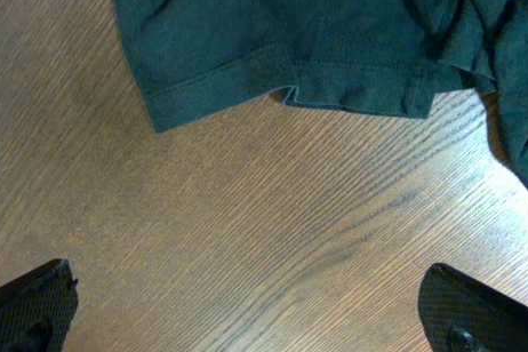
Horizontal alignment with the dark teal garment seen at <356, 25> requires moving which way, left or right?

Right.

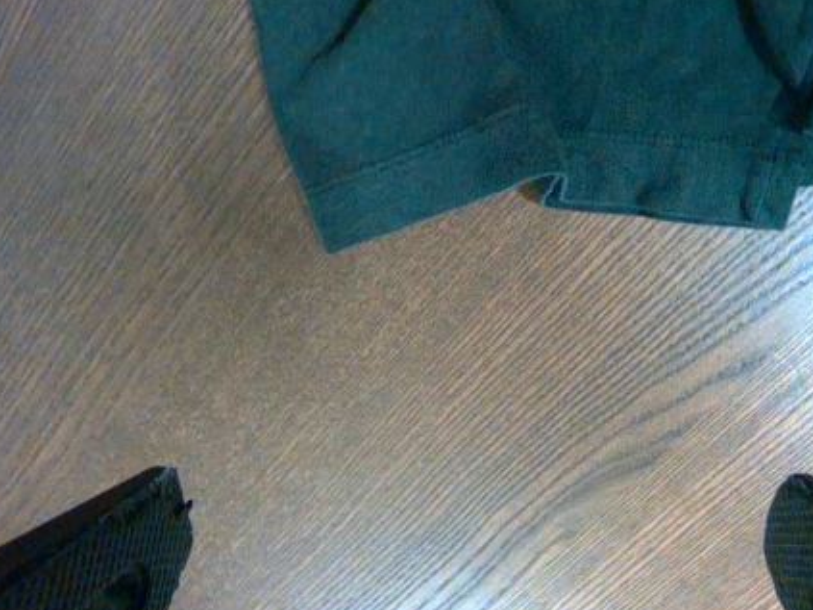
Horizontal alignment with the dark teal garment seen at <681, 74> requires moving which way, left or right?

Right.

